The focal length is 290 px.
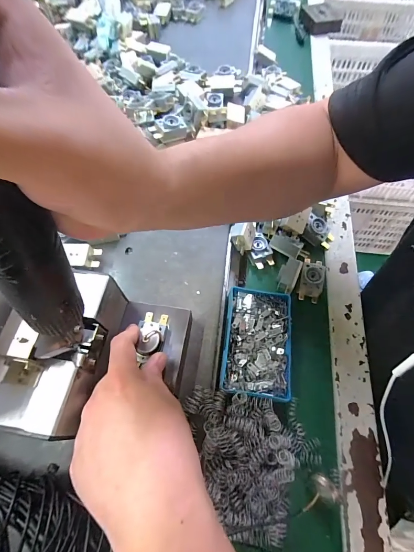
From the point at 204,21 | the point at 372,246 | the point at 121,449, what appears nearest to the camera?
the point at 121,449

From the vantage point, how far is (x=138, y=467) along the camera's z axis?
0.516ft

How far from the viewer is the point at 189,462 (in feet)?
0.54

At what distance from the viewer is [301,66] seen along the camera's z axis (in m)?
0.65

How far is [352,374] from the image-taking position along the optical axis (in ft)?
1.03

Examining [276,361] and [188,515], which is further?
[276,361]

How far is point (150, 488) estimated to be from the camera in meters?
0.15

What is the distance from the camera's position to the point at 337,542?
257mm

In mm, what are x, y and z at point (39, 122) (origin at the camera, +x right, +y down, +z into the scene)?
(-46, -42, 80)

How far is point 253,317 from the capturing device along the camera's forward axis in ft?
1.07

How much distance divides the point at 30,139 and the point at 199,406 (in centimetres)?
24.8

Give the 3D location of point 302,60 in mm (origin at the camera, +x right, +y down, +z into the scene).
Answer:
(209, -472, 637)

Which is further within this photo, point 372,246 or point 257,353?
point 372,246

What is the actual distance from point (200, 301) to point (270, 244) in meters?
0.12

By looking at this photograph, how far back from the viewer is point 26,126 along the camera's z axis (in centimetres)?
7.8

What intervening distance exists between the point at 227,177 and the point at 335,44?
41.49 inches

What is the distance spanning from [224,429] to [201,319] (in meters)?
0.11

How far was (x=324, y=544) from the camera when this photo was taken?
25.5 centimetres

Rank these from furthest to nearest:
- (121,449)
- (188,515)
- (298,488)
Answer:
(298,488)
(121,449)
(188,515)

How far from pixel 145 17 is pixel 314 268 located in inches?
22.30

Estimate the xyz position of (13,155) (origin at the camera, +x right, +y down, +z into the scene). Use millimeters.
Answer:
(-51, -32, 77)

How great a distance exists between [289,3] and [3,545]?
983mm

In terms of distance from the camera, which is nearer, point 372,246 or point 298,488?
point 298,488
